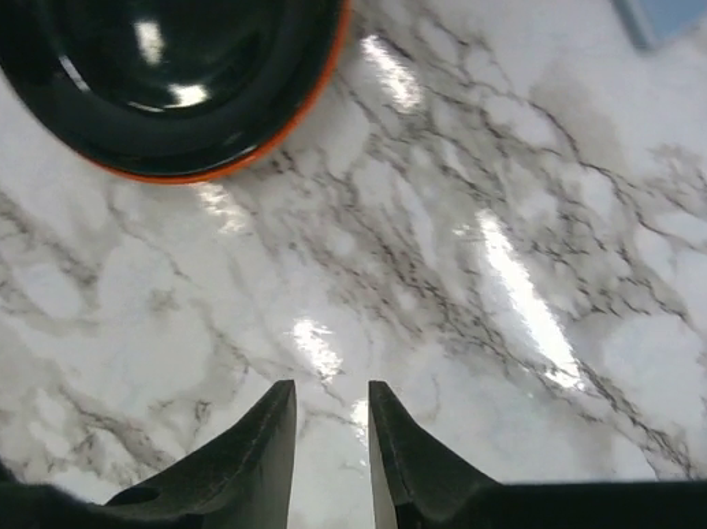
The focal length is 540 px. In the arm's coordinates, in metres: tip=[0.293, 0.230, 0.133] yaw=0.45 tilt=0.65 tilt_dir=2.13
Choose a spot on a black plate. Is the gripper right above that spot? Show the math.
Black plate: pixel (167, 86)
Going straight down, the gripper lands at: (358, 308)
Gap right in the picture ≈ -0.078 m
Gap up in the picture ≈ 0.099 m
Picture right, in the arm's axes = (cos(yaw), sin(yaw)) = (cos(0.45), sin(0.45)) = (0.900, 0.435)
Picture up, in the arm's axes = (-sin(yaw), cos(yaw)) = (-0.435, 0.900)
Move = gap right * picture right + gap up * picture up = -0.078 * (0.900, 0.435) + 0.099 * (-0.435, 0.900) = (-0.113, 0.055) m
Target = tip + move = (0.293, 0.230) + (-0.113, 0.055) = (0.180, 0.285) m
Length of the move = sqrt((-0.113)^2 + 0.055^2) = 0.126 m
Lined up (within 0.02 m)? 0.126 >= 0.02, so no
